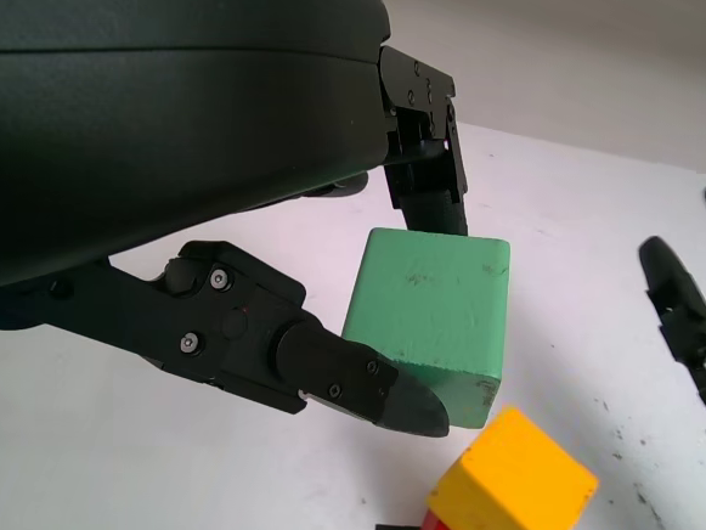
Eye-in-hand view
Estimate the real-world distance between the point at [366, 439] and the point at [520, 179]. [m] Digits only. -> 0.341
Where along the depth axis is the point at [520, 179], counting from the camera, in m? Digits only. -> 0.506
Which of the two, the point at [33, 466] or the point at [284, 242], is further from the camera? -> point at [284, 242]
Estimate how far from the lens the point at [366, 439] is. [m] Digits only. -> 0.282
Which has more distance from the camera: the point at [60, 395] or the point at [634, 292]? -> point at [634, 292]
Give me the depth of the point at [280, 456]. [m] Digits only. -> 0.264
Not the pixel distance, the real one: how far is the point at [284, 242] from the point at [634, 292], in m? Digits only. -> 0.316
